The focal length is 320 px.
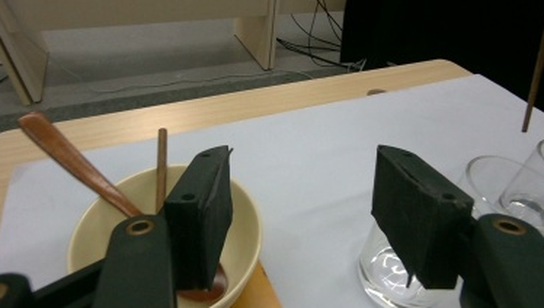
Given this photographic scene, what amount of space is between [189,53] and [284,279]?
195.6 cm

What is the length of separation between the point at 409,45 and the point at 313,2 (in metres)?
0.56

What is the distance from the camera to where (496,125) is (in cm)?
45.5

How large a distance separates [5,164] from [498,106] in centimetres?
68.4

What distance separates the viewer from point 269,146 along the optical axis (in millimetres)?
383

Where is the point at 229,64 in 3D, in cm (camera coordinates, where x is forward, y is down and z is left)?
(191.6, -54.6, 26.0)

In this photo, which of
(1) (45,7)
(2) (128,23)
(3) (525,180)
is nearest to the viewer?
(3) (525,180)

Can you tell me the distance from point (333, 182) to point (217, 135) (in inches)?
5.94

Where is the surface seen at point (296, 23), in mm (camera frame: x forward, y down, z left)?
(2370, -991, -184)

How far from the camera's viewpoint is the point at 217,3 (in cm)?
151.8

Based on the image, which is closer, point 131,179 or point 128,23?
point 131,179

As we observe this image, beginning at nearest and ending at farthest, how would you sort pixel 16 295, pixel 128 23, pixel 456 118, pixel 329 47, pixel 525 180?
pixel 16 295, pixel 525 180, pixel 456 118, pixel 128 23, pixel 329 47

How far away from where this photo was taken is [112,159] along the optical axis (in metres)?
0.35

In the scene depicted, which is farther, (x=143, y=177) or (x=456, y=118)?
(x=456, y=118)

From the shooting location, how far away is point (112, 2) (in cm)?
132.8

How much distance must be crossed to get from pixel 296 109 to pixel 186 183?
40.7cm

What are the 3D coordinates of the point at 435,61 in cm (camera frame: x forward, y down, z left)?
(65.1, -19.5, -34.5)

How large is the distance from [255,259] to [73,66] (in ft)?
6.52

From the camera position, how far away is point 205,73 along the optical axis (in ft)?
5.98

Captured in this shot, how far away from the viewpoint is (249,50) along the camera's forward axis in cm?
203.7

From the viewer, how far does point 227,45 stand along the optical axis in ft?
6.96

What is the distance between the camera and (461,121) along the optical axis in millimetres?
456

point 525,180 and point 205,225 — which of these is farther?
point 525,180
